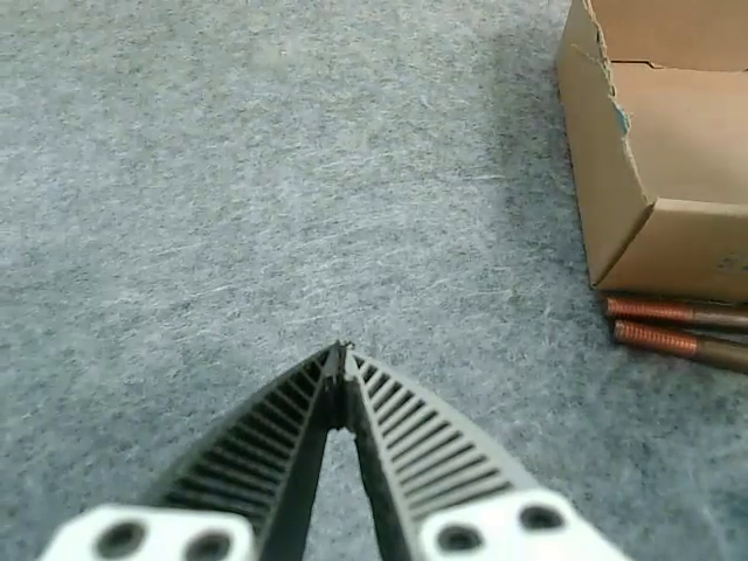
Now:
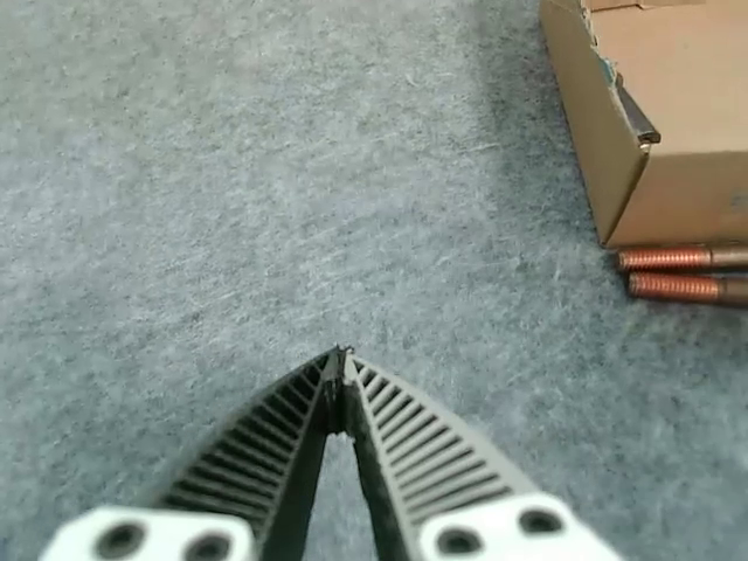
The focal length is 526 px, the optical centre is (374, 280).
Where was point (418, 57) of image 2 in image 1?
[434, 81]
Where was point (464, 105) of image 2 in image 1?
[474, 134]
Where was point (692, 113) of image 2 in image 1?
[689, 175]
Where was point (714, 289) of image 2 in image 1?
[693, 345]
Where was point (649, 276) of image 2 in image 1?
[633, 325]
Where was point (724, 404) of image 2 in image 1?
[690, 457]
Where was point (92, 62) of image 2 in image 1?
[107, 34]
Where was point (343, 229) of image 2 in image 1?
[343, 238]
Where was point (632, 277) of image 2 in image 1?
[618, 324]
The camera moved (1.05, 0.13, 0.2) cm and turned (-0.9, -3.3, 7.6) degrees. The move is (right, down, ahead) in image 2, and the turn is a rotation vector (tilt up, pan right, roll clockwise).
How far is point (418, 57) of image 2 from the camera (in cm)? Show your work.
Match in image 1: (434, 81)
Lens distortion: small
Without the rotation = (434, 81) rotated by (0.9, 3.3, -7.6) degrees = (437, 62)
Shift in x = 437 - 418 = 19 px
Pixels from centre = 437 - 374 = 63 px
Depth = (focal length * move right - pixels from centre * move ahead) / shift = (526 * 1.05 - 63 * 0.2) / 19 = (552.3 - 12.6) / 19 = 539.7 / 19 = 28.4 cm
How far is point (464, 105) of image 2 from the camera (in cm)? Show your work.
Match in image 1: (474, 134)
Lens distortion: small
Without the rotation = (474, 134) rotated by (0.9, 3.3, -7.6) degrees = (485, 109)
Shift in x = 485 - 464 = 21 px
Pixels from centre = 485 - 374 = 111 px
Depth = (focal length * move right - pixels from centre * move ahead) / shift = (526 * 1.05 - 111 * 0.2) / 21 = (552.3 - 22.2) / 21 = 530.1 / 21 = 25.2 cm
